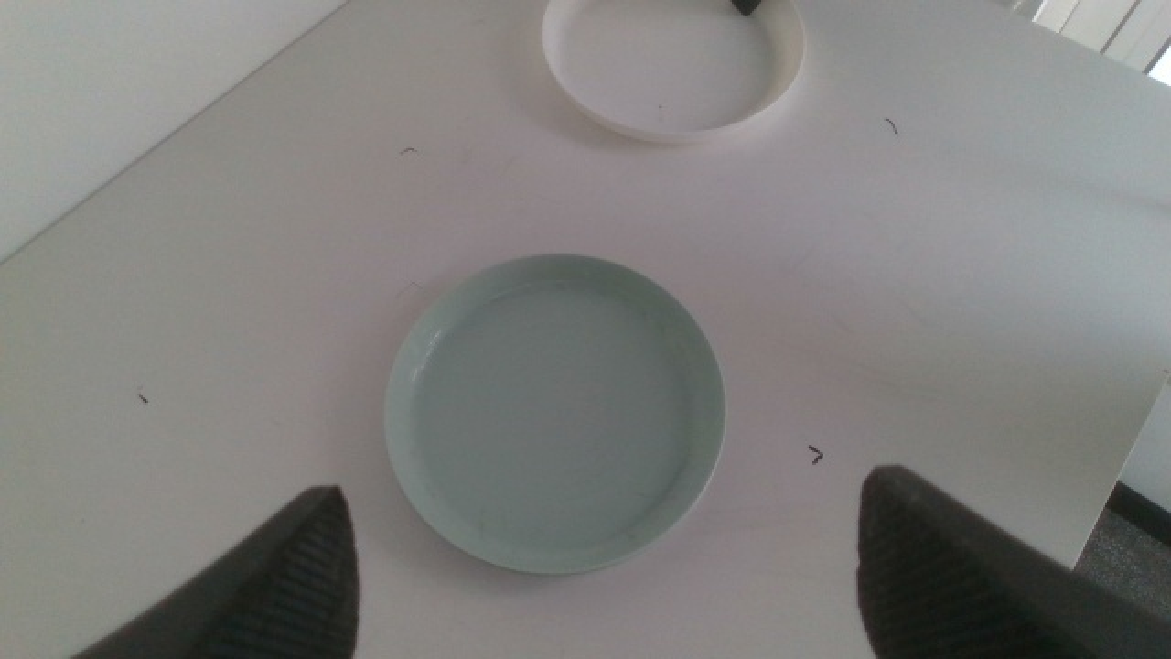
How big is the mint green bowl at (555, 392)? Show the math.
Physical span ≈ 19.3 cm
Edge pixels: (437, 531), (671, 297)
Span in the image = sqrt((671 - 437)^2 + (531 - 297)^2) = 331 px
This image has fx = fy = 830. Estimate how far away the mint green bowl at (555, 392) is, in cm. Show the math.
Depth = focal length * physical span / span in the image = 830 * 19.3 / 331 = 48.4 cm
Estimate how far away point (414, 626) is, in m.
0.423
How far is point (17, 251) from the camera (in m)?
0.537
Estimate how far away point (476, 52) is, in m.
0.645
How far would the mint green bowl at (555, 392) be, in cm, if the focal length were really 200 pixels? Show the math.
Depth = focal length * physical span / span in the image = 200 * 19.3 / 331 = 11.7 cm
